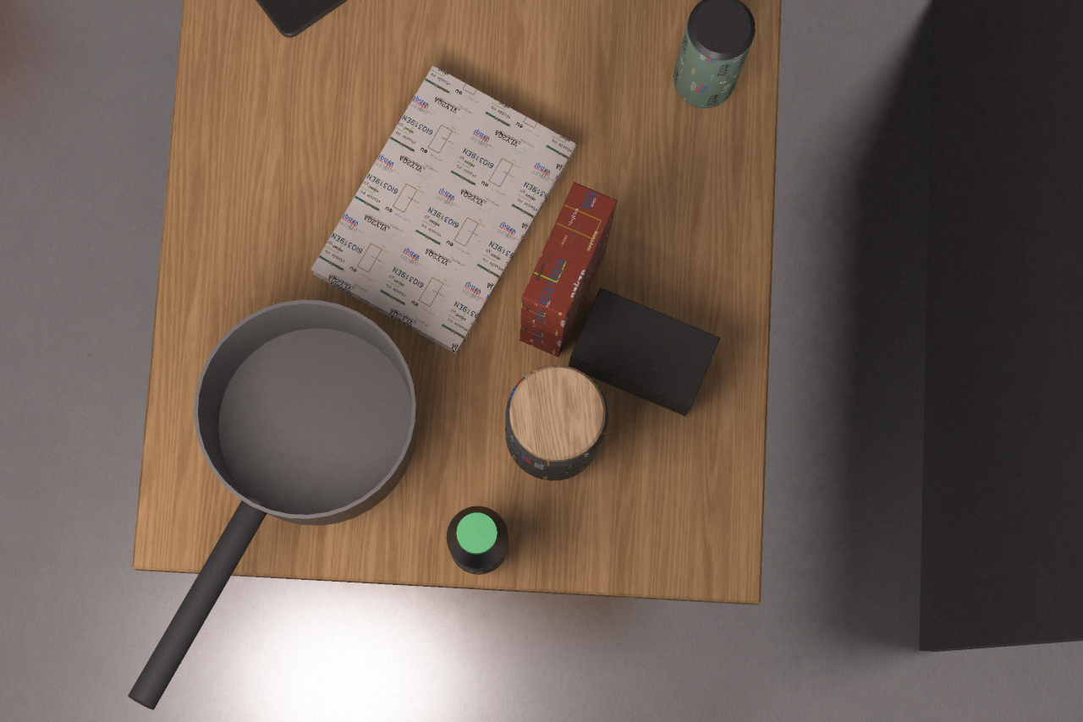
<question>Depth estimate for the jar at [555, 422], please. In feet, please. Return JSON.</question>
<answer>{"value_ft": 4.7}</answer>
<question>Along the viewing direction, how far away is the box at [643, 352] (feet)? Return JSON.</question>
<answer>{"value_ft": 5.0}</answer>
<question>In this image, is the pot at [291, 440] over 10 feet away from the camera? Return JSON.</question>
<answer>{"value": false}</answer>
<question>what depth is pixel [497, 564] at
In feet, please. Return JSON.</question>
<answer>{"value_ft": 4.9}</answer>
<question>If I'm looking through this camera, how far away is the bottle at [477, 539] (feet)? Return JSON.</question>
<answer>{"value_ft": 4.6}</answer>
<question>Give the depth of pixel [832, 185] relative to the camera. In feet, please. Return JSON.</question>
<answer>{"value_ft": 7.7}</answer>
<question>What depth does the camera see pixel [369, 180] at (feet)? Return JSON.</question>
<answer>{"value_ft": 5.2}</answer>
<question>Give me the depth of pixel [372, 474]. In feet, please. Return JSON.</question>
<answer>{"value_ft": 5.1}</answer>
